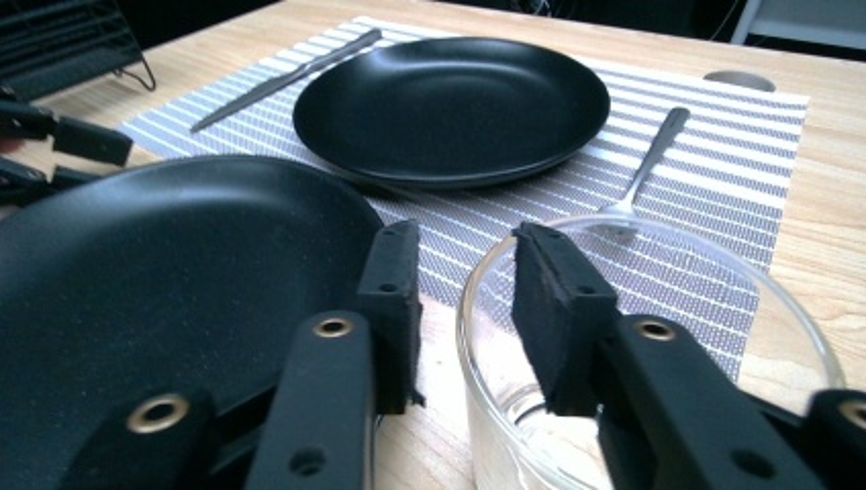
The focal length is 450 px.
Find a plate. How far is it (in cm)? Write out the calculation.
Position in the image: (456, 113)
Edge pixels: (295, 112), (607, 112)
Size in the image = 607 - 295 = 312 px
Physical size ~ 20.1 cm
Distance = focal length * physical size / size in the image = 450 * 20.1 / 312 = 29.0 cm
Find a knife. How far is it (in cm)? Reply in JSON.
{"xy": [272, 86], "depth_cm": 38.9}
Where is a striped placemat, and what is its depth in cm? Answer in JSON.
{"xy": [713, 190], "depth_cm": 25.3}
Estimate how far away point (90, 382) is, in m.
0.168
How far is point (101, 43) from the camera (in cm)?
37.6
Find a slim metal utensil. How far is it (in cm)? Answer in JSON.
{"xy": [672, 123], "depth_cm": 30.1}
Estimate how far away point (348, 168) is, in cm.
24.6
